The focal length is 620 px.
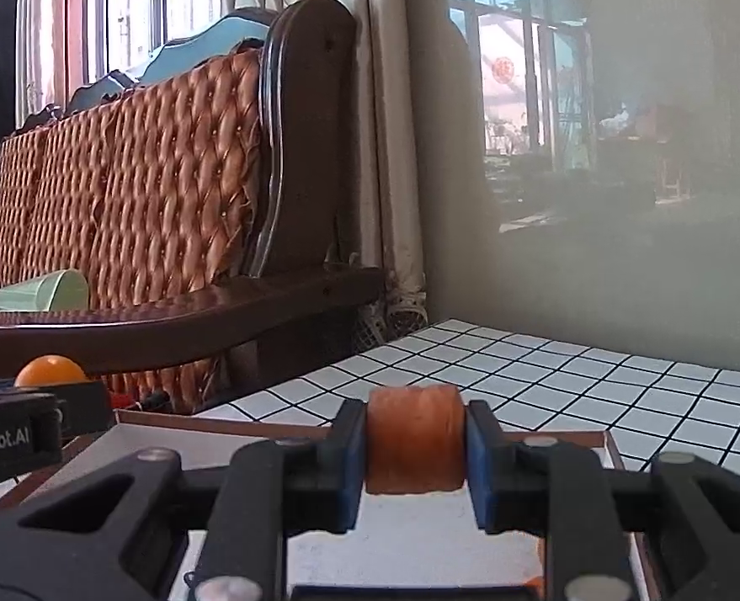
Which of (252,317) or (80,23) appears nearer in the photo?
(252,317)

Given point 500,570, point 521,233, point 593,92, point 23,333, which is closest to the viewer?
point 500,570

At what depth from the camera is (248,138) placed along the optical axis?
27.75 inches

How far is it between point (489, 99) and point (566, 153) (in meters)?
0.12

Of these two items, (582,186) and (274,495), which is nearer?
(274,495)

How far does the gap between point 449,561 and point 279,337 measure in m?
0.41

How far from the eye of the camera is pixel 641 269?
0.59 m

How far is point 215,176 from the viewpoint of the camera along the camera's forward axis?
746 millimetres

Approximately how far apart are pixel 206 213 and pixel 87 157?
53.8cm

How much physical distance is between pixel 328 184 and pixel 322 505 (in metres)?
0.67

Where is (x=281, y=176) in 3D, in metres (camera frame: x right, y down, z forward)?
(-0.100, -0.138, 0.694)

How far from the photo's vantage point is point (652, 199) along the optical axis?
569mm

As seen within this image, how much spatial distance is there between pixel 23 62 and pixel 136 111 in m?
1.20

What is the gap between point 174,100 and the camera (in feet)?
2.79

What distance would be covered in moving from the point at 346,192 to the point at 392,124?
0.343 feet

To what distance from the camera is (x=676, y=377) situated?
0.51 m

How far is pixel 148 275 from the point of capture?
0.84m

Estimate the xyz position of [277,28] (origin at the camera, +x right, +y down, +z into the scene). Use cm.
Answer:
(-11.2, -31.5, 68.1)

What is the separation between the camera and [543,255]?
674mm

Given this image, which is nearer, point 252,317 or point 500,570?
point 500,570

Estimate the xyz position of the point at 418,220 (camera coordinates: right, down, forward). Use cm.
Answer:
(6.0, -9.9, 77.0)

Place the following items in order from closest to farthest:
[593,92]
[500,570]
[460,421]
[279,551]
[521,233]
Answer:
[279,551] → [460,421] → [500,570] → [593,92] → [521,233]

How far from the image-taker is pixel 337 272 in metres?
0.71
